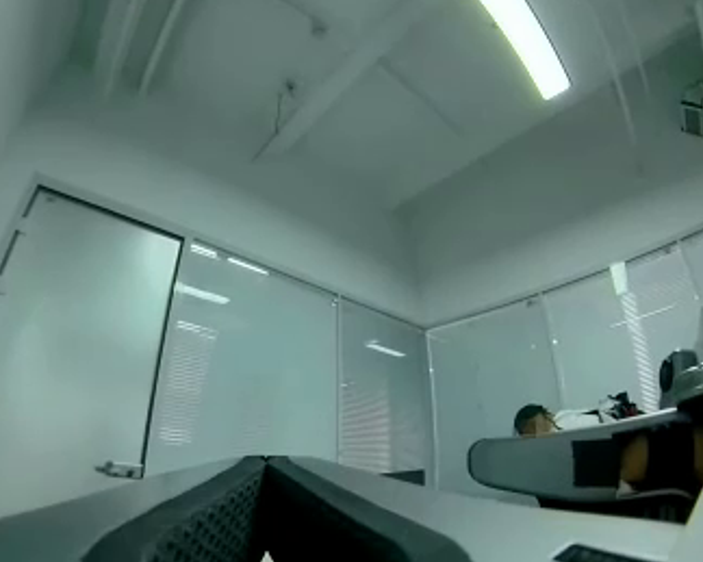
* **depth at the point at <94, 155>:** 149.7 centimetres
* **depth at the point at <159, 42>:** 160.4 centimetres
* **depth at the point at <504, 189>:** 330.5 centimetres
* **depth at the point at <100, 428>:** 113.0 centimetres
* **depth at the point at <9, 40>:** 74.3 centimetres
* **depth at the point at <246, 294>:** 202.0 centimetres
